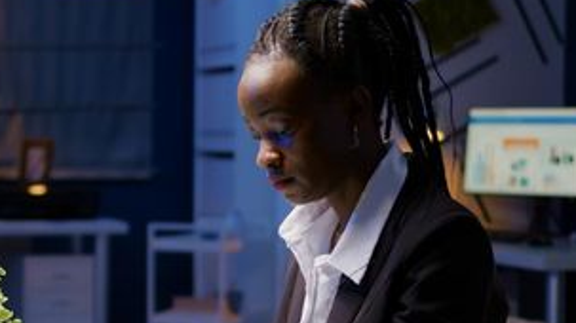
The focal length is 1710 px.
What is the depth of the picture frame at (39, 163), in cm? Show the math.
Edge pixels: (37, 137), (37, 183)
Actual size ~ 19.9 cm
Size in the image = 183 - 137 = 46 px
Distance from the camera = focal length * actual size / size in the image = 1710 * 19.9 / 46 = 739.8 cm
